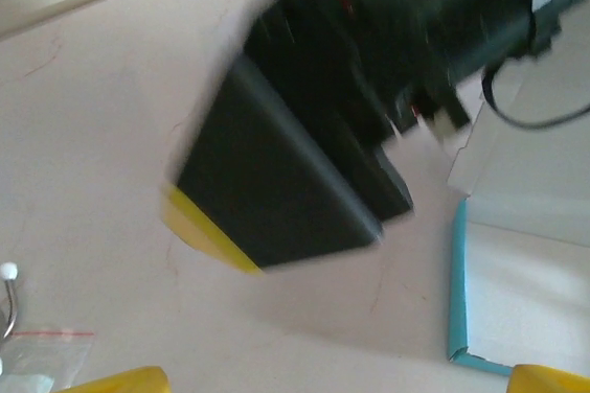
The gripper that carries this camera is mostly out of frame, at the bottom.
Q1. Say how far the tool tip is from the stethoscope.
A1. approx 11.2 inches

